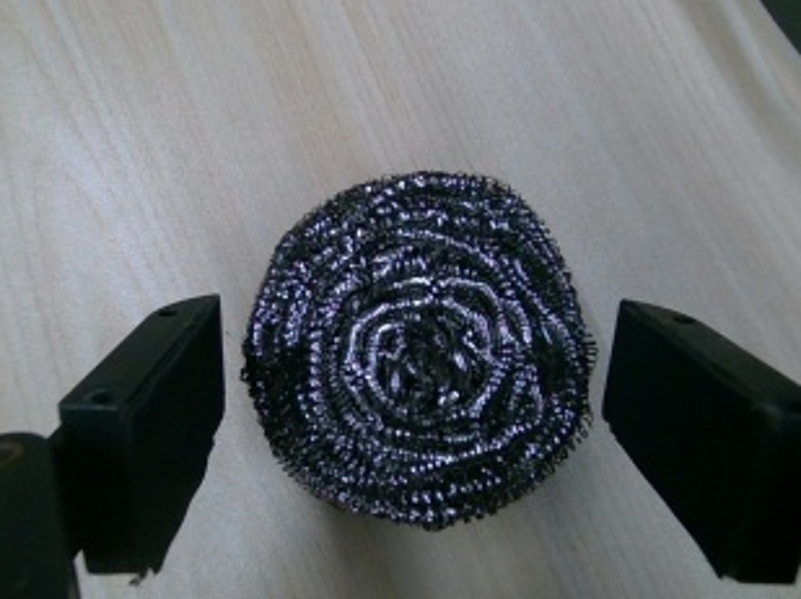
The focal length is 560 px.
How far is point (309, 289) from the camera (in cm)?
8.8
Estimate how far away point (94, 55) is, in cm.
13.3
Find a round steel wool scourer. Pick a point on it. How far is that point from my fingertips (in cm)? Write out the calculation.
Where the fingertips would meet: pixel (403, 330), depth ≈ 11.2 cm
Round steel wool scourer: pixel (418, 348), depth ≈ 8.4 cm
Ahead = object depth - fingertip depth = 8.4 - 11.2 = -2.8 cm
Right of the fingertips ≈ 0.0 cm
Down from the fingertips ≈ 0.1 cm
Distance = sqrt(ahead^2 + right^2 + down^2) = sqrt((-2.8)^2 + 0.0^2 + 0.1^2) = 2.8 cm
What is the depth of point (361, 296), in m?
0.086
